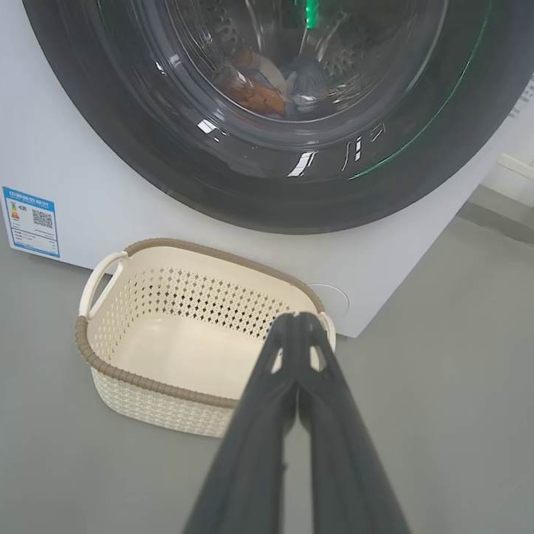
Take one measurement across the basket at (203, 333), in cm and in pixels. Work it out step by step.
Physical size ~ 23.4 cm
Edges: (174, 429), (228, 254)
Size in the image = sqrt((228 - 174)**2 + (429 - 254)**2) = 183 px
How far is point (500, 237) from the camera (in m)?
1.29
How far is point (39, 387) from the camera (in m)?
0.43
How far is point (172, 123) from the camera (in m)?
0.38
